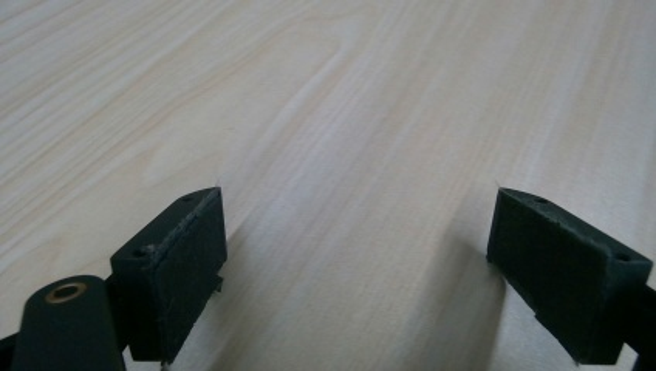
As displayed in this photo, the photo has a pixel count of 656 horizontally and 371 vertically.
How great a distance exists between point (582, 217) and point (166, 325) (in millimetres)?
124

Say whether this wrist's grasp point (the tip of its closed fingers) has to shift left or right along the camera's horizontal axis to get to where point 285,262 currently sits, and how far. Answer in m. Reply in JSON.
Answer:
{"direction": "left", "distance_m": 0.023}

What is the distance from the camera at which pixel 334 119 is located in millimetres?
128

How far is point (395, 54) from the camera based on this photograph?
0.145m

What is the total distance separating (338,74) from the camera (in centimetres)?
13.9

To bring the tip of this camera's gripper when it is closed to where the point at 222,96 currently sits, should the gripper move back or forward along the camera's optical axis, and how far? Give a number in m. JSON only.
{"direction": "forward", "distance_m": 0.020}

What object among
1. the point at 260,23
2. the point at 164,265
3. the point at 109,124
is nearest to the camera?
the point at 164,265

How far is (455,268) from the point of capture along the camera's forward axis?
101mm

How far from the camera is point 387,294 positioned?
0.321ft

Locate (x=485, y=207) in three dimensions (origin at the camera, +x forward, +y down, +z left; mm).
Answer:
(111, 7, -52)

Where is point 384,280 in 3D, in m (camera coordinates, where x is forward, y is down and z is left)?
(0.100, 0.028, -0.017)

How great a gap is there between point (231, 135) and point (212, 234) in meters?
0.054

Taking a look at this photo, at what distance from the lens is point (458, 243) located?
0.105 metres

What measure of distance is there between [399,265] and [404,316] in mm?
15

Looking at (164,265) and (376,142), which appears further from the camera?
(376,142)

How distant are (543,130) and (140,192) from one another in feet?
0.484

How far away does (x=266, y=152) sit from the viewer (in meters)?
0.121

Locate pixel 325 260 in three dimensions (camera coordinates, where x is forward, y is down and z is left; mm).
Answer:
(102, 23, 1)

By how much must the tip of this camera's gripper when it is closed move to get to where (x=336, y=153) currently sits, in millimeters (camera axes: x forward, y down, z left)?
(7, -19, 7)

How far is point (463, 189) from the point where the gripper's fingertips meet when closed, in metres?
0.037

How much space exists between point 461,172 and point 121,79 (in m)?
0.139

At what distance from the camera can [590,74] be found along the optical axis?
140mm

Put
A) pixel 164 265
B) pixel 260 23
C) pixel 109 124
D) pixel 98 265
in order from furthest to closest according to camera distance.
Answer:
pixel 260 23
pixel 109 124
pixel 98 265
pixel 164 265

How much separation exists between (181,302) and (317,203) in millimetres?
54

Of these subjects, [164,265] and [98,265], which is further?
[98,265]

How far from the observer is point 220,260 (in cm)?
9.1
